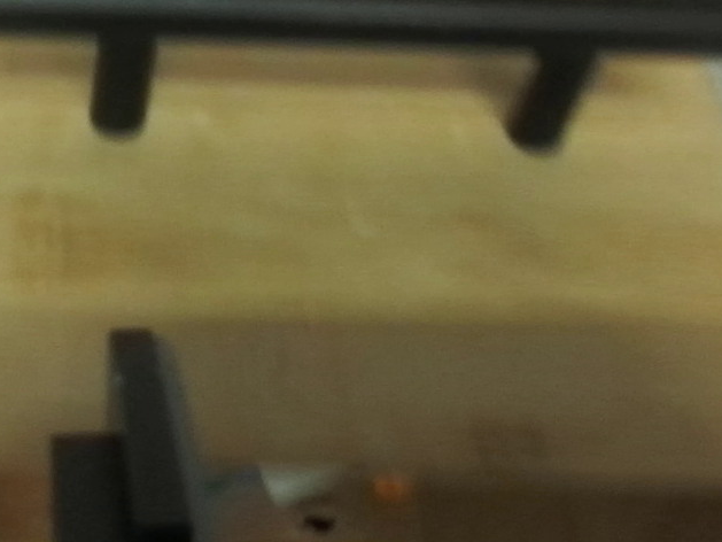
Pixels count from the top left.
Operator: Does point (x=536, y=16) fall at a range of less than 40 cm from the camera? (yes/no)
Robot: Yes
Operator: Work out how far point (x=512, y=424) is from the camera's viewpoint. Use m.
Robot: 0.211
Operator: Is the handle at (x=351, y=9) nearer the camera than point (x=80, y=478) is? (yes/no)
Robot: No
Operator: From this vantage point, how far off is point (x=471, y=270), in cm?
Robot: 22.8
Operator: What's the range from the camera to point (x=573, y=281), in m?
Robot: 0.231
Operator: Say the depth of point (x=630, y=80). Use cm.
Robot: 26.7
